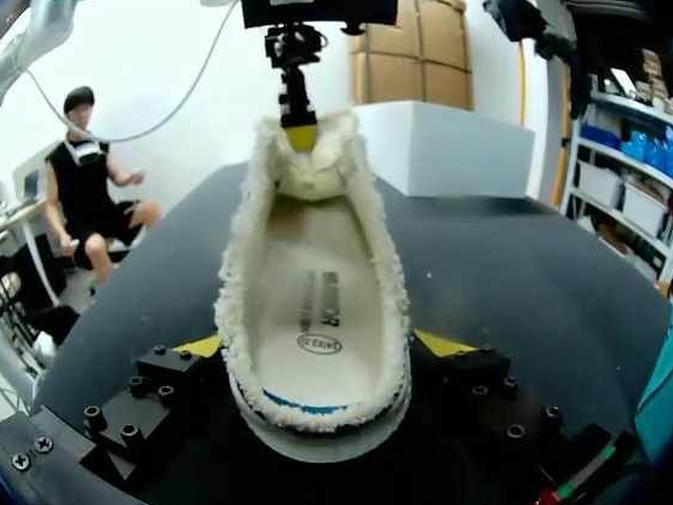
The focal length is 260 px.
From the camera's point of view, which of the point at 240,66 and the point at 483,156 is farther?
the point at 240,66

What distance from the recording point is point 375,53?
1104mm

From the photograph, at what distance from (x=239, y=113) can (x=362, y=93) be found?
28.63 inches

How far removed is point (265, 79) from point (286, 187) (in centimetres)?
148.6

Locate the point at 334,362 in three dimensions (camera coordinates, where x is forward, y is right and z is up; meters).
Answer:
(0.086, 0.000, -0.040)

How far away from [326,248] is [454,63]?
1.747 m

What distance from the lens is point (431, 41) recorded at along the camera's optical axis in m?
1.085

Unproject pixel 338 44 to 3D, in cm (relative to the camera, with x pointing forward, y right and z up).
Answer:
(114.7, 2.7, 122.5)

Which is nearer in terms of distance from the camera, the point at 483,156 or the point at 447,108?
the point at 447,108

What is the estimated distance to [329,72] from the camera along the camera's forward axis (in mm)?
1233

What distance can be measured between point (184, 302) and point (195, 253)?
0.238 ft

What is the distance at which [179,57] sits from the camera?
1.022m

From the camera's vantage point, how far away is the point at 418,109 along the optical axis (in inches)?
11.99

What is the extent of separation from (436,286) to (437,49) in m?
1.667

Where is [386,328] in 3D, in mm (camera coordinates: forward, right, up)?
(88, 18, -27)

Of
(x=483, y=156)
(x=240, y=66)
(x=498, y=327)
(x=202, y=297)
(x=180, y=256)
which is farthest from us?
(x=240, y=66)

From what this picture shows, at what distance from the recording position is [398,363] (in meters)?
0.079

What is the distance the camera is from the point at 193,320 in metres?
0.141

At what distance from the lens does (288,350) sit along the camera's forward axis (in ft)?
0.293

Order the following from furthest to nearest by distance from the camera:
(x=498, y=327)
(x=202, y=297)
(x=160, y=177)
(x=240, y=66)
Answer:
(x=160, y=177)
(x=240, y=66)
(x=202, y=297)
(x=498, y=327)

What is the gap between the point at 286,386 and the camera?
0.075 meters

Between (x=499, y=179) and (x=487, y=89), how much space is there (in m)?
1.348
